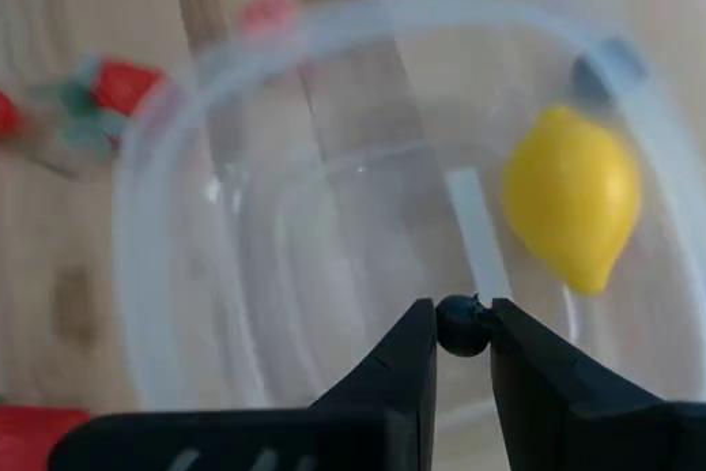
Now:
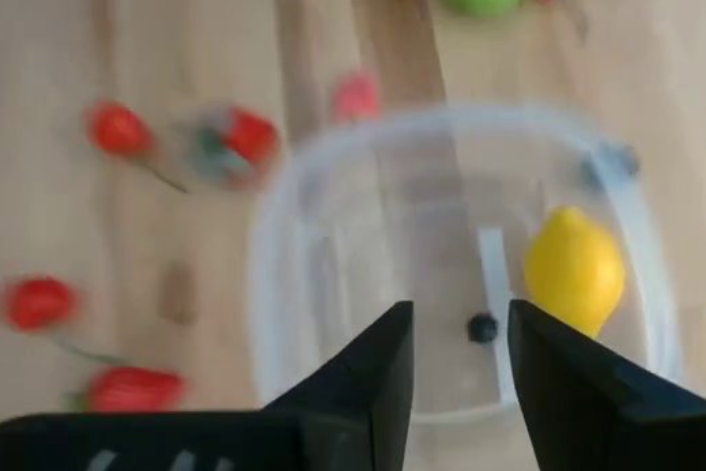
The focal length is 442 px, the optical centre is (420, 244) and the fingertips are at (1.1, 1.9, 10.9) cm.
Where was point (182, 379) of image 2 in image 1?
[85, 412]
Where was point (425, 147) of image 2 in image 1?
[364, 67]
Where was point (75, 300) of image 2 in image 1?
out of view
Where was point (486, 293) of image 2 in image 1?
[467, 252]
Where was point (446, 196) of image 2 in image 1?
[401, 135]
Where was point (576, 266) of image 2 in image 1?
[573, 184]
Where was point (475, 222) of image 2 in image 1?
[441, 165]
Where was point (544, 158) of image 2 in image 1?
[523, 65]
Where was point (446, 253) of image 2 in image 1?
[410, 209]
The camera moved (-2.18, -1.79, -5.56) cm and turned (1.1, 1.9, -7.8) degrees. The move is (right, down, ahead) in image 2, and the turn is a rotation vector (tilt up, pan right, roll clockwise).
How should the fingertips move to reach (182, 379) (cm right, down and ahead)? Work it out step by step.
Match in image 1: (85, 412)
Lens distortion: small
Corrected for the turn = (85, 412) rotated by (-1.1, -1.9, 7.8) degrees = (38, 377)
Shift in x = 38 − 182 = -144 px
Pixels from centre = 38 − 420 = -382 px
Depth = (focal length × move right − pixels from centre × move ahead) / shift = (442 × (-2.18) − (-382) × (-5.56)) / (-144) = (-963.56 − 2123.92) / (-144) = -3087.48 / (-144) = 21.4 cm
Right of the camera ≈ -11.7 cm
Down from the camera ≈ 6.6 cm
Offset = (right, down, depth) − fingertips = (-11.7, 6.6, 21.4) − (1.1, 1.9, 10.9) = (-12.8, 4.7, 10.5) cm
If I closed now, would that point be between the fingertips? no
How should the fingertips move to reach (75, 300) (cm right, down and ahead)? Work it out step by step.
Match in image 1: out of view, so can't triangulate
Estimated depth ≈ 21.3 cm
Right of the camera ≈ -16.9 cm
Down from the camera ≈ 2.7 cm
Offset = (right, down, depth) − fingertips = (-16.9, 2.7, 21.3) − (1.1, 1.9, 10.9) = (-18.0, 0.8, 10.4) cm
If I closed now, would that point be between the fingertips? no
